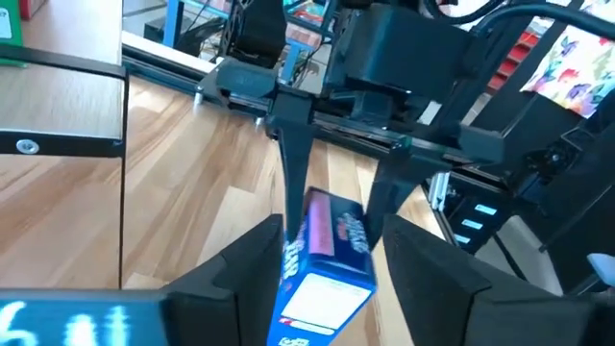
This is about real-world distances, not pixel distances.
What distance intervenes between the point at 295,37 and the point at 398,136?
1471 millimetres

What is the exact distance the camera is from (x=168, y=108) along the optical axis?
18.29 inches

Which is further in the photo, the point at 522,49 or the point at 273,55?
the point at 522,49

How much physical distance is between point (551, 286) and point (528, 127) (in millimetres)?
1380

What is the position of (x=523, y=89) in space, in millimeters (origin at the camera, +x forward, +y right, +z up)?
(2863, 1982, 799)

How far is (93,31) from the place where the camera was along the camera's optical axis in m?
0.228

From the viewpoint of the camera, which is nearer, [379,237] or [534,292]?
[534,292]

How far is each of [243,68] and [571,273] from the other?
2.702m

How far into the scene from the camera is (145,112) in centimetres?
43.4

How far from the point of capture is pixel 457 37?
0.134 metres

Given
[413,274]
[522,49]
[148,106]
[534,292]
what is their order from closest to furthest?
[534,292] < [413,274] < [148,106] < [522,49]

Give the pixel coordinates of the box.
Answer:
[327,251]

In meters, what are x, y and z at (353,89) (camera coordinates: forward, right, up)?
(0.181, 0.025, 0.050)

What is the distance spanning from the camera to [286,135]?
0.181 meters

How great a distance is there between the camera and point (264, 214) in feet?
1.170

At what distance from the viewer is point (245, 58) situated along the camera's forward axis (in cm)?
48.5

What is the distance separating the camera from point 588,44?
7.641 ft

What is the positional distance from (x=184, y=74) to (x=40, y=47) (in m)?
0.376
